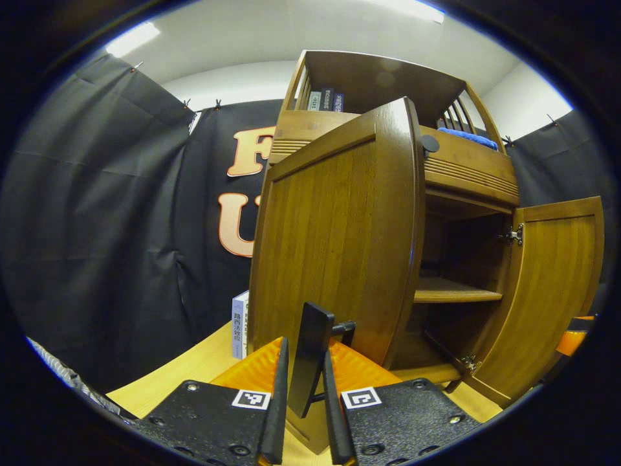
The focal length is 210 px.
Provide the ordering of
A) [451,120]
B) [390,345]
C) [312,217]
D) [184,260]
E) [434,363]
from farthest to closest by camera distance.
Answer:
[184,260] → [451,120] → [434,363] → [312,217] → [390,345]

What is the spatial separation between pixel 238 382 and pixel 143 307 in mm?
947

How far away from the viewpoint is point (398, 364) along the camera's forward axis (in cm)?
44.3

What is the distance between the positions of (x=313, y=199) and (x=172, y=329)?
1.014 m

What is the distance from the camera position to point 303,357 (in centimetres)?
12.2

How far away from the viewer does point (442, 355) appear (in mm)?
445

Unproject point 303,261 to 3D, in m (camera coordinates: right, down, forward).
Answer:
(-0.007, 0.036, 0.226)

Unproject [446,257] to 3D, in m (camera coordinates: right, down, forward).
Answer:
(0.504, 0.101, 0.644)

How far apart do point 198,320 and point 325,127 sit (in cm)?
110.9

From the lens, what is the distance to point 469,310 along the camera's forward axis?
16.80 inches

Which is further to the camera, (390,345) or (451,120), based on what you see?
(451,120)

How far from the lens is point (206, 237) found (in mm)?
929

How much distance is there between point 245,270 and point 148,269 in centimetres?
46.2

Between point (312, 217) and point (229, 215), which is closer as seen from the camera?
point (312, 217)

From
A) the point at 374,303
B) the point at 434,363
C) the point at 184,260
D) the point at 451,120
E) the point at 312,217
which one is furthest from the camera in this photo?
the point at 184,260

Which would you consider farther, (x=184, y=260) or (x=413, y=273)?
(x=184, y=260)

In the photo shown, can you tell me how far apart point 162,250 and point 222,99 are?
1.153 m

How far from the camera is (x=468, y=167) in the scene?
31.6cm

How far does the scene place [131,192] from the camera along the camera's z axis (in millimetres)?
613

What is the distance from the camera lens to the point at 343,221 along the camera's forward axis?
0.179 m

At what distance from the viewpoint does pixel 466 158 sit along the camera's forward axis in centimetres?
31.8

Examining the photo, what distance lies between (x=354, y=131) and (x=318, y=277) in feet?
0.540

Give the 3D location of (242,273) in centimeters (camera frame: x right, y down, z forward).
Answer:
(-31.4, 21.1, 90.3)
